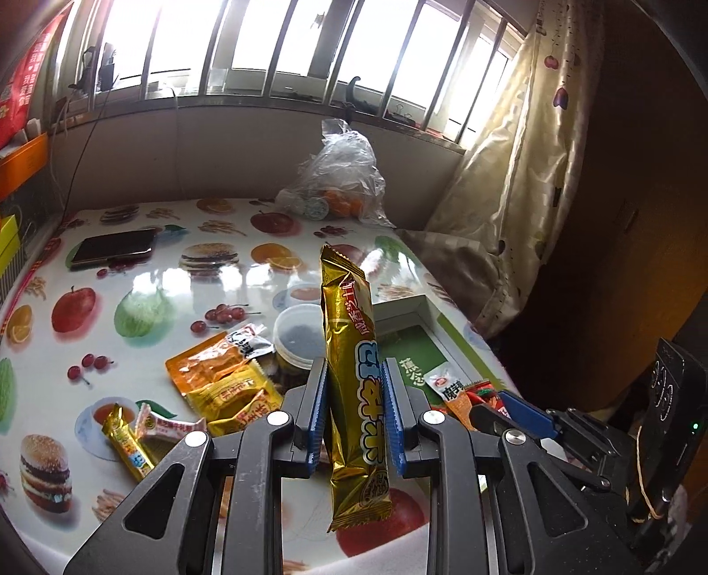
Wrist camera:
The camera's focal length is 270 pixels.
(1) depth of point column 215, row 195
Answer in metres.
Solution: Somewhere near 0.520 metres.
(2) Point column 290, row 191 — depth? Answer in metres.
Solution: The depth is 0.500 metres.
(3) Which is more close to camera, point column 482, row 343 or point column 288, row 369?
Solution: Point column 288, row 369 is in front.
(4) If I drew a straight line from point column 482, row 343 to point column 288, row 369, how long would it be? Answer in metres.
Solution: Close to 0.291 metres.
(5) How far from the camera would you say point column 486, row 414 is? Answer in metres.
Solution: Roughly 0.150 metres from the viewpoint.
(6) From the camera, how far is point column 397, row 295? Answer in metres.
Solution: I'd estimate 0.414 metres.
